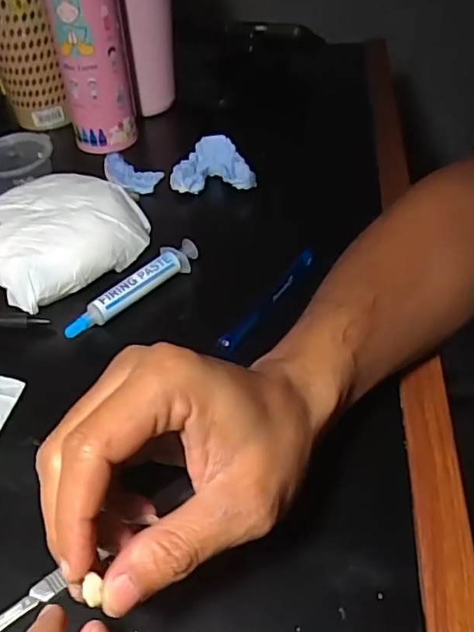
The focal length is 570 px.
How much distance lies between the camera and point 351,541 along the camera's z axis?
267 mm

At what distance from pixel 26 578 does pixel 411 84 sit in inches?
35.37

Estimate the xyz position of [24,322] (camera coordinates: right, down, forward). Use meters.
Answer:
(-0.145, 0.005, 0.379)

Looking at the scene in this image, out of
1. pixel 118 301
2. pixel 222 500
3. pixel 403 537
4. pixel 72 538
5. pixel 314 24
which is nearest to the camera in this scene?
pixel 72 538

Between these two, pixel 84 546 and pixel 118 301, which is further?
pixel 118 301

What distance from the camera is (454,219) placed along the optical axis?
0.341m

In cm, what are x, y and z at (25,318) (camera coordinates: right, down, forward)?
(-14.4, 0.2, 37.9)

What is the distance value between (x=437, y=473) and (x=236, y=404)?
5.24 inches

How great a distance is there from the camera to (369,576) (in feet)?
0.839

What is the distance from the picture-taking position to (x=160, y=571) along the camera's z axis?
193 mm

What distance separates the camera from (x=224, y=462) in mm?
217

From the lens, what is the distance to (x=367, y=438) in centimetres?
31.0

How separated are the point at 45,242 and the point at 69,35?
21.3 cm

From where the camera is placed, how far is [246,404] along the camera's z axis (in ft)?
0.725

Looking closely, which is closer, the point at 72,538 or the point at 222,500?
the point at 72,538

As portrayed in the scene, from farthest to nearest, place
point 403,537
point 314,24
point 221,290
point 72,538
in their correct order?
point 314,24 > point 221,290 > point 403,537 > point 72,538

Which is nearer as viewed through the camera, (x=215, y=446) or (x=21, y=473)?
(x=215, y=446)

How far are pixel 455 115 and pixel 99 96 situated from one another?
0.683 metres

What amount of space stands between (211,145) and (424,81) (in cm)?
56.5

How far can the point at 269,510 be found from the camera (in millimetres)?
211

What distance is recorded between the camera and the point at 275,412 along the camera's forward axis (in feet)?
0.769

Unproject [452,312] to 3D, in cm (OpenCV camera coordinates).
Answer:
(11.5, 0.0, 32.5)

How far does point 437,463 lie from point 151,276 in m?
0.215
